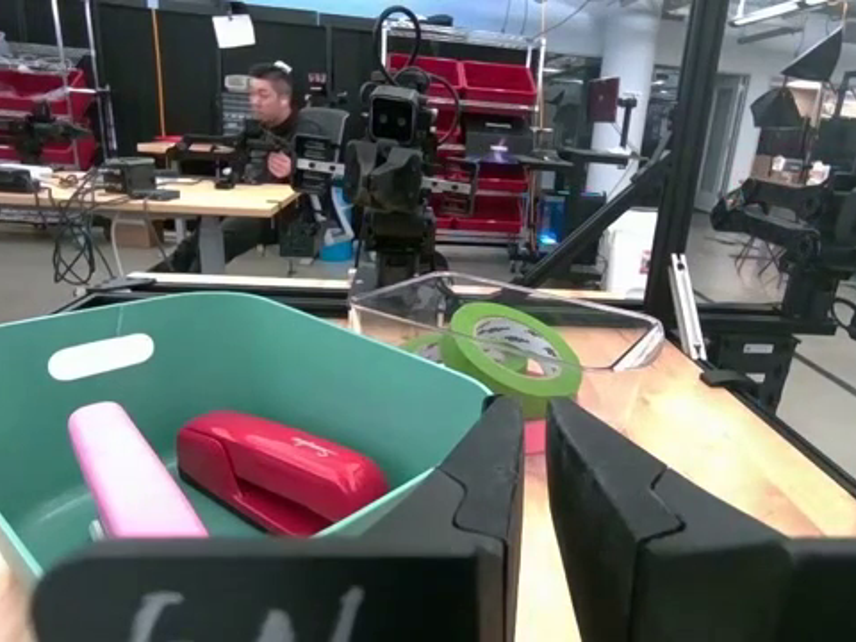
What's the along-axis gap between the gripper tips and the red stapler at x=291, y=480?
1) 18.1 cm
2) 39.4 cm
1)
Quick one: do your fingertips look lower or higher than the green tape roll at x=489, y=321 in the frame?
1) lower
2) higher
1)
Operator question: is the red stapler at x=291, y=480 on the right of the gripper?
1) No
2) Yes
1)
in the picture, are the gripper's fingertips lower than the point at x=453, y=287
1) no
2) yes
2)
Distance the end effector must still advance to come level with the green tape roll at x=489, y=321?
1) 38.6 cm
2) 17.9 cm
1)
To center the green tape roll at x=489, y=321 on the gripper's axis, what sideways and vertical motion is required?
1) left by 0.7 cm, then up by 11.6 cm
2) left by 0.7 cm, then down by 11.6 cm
2)
